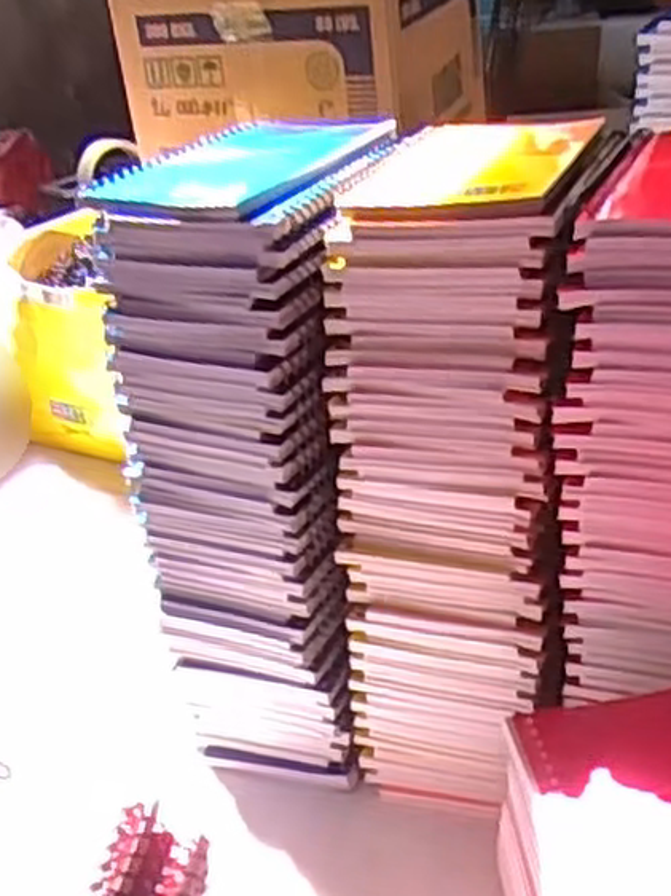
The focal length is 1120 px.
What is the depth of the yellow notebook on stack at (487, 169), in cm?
46.5
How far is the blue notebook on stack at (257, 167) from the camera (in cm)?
49.9
